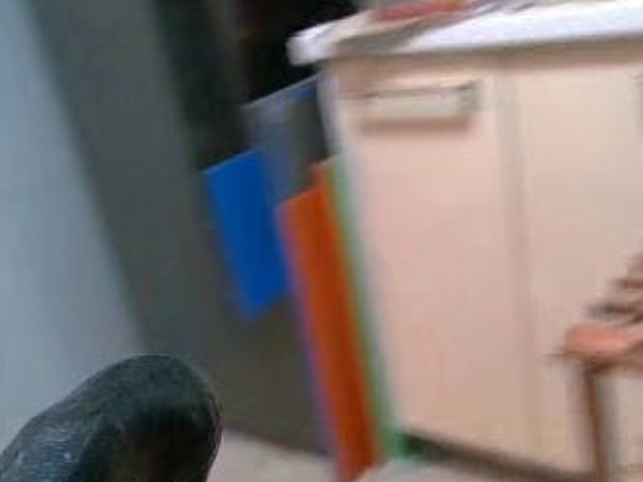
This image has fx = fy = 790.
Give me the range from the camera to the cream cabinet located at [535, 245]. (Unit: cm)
About 104.6 centimeters
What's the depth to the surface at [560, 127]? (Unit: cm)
About 97.0 centimeters
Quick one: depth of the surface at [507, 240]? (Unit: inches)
About 42.1 inches
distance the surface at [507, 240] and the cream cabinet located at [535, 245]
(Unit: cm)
About 4.0 centimeters
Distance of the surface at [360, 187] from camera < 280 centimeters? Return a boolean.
True
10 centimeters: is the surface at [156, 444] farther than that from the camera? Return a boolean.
False
